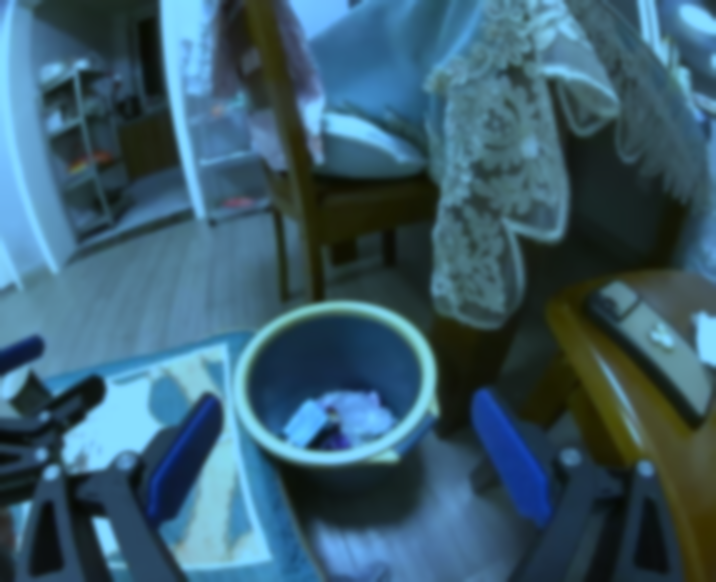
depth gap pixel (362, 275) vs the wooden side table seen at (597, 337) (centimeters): 83
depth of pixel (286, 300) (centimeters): 93
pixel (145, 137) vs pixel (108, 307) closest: pixel (108, 307)
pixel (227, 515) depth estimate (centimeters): 25
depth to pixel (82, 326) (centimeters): 86
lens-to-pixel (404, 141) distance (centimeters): 47
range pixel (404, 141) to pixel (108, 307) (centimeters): 122
